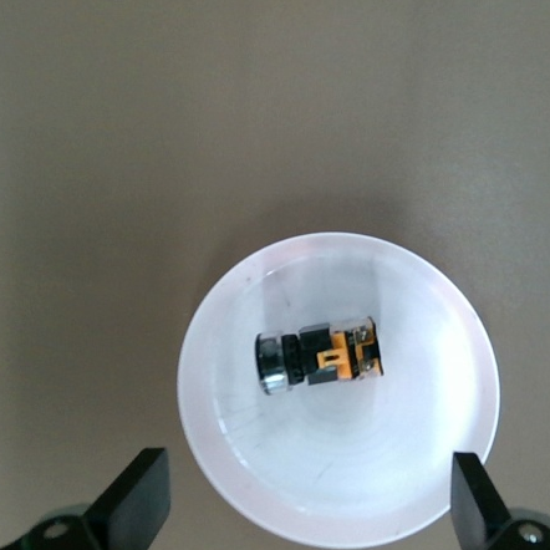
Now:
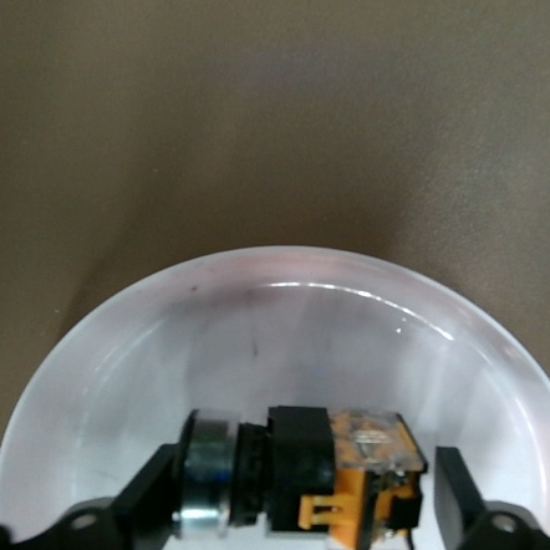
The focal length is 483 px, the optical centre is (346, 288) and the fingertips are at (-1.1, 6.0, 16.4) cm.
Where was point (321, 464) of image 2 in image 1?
[322, 337]
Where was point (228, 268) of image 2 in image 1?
[262, 261]
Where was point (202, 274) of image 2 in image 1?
[250, 268]
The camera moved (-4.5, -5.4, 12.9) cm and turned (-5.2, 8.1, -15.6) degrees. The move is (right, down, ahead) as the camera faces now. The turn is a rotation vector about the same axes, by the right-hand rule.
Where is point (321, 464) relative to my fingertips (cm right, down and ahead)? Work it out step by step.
Same point in image 1: (322, 337)
Lens distortion: small
With the camera's turn undone = (322, 337) rotated by (5.2, -8.1, 15.6) degrees = (247, 276)
Shift in y = 276 − 464 = -188 px
Pixels from centre = 276 − 288 = -12 px
Depth = (focal length × move down − pixels from centre × move ahead) ÷ shift = (483 × (-5.4) − (-12) × 12.9) ÷ (-188) = (-2608.2 − (-154.8)) ÷ (-188) = -2453.4 ÷ (-188) = 13.1 cm
Right of the camera = (x − centre x) × depth ÷ focal length = (321 − 346) × 13.1 ÷ 483 = -0.7 cm
Down from the camera = (y − centre y) × depth ÷ focal length = (464 − 288) × 13.1 ÷ 483 = 4.8 cm
From the fingertips = (right, down, depth) − fingertips = (-0.7, 4.8, 13.1) − (-1.1, 6.0, 16.4) = (0.4, -1.2, -3.3) cm
If I closed now, would that point be between the fingertips? maybe
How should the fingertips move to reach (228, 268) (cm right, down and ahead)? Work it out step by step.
Same point in image 1: (262, 261)
Lens distortion: small
With the camera's turn undone = (262, 261) rotated by (5.2, -8.1, 15.6) degrees = (206, 183)
Shift in y = 183 − 268 = -85 px
Pixels from centre = 183 − 288 = -105 px
Depth = (focal length × move down − pixels from centre × move ahead) ÷ shift = (483 × (-5.4) − (-105) × 12.9) ÷ (-85) = (-2608.2 − (-1354.5)) ÷ (-85) = -1253.7 ÷ (-85) = 14.7 cm
Right of the camera = (x − centre x) × depth ÷ focal length = (228 − 346) × 14.7 ÷ 483 = -3.6 cm
Down from the camera = (y − centre y) × depth ÷ focal length = (268 − 288) × 14.7 ÷ 483 = -0.6 cm
From the fingertips = (right, down, depth) − fingertips = (-3.6, -0.6, 14.7) − (-1.1, 6.0, 16.4) = (-2.5, -6.6, -1.7) cm
If I closed now, would that point be between the fingertips? no
